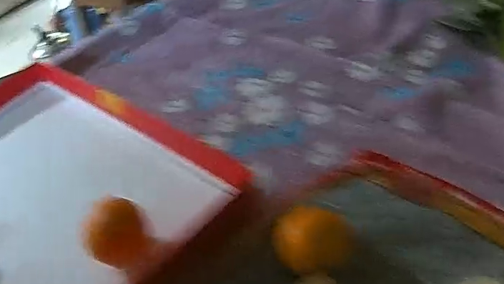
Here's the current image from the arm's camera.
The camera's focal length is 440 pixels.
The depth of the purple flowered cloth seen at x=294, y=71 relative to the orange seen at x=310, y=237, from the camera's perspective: farther.
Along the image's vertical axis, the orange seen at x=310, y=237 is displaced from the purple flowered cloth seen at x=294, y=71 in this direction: down.
